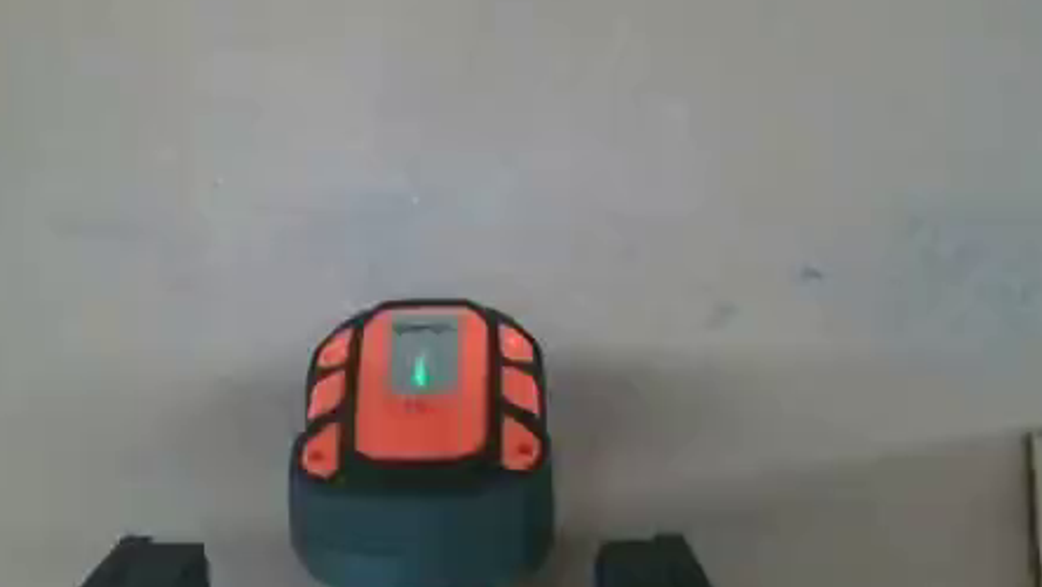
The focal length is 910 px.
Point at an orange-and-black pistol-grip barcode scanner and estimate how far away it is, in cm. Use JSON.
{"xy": [423, 449], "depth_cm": 22.6}
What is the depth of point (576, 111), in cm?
30.8
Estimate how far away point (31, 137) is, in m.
0.307
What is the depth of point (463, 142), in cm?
30.7
